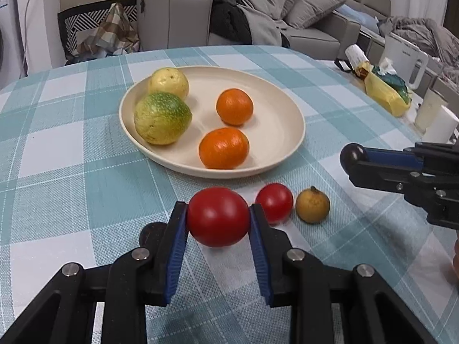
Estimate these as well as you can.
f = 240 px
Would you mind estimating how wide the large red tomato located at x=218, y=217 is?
About 30 mm.
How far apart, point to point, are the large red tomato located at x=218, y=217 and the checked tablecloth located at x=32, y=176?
About 189 mm.
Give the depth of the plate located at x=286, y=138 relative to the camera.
About 243 mm.
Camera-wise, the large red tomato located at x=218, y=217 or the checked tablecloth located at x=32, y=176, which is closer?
The large red tomato.
